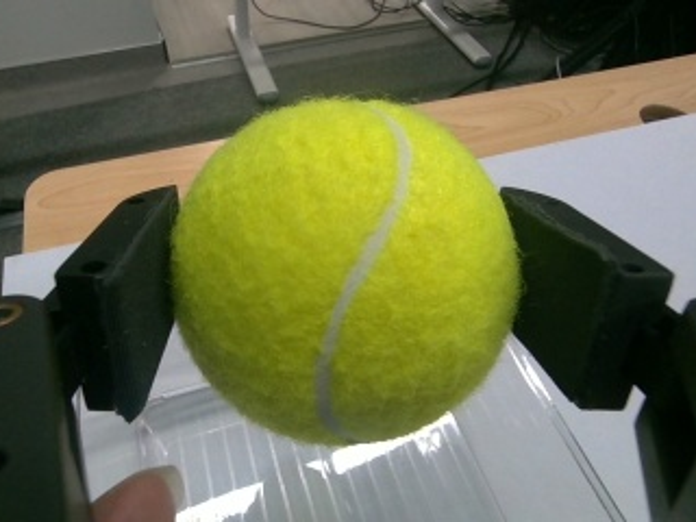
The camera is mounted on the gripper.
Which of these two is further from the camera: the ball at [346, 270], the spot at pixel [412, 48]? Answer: spot at pixel [412, 48]
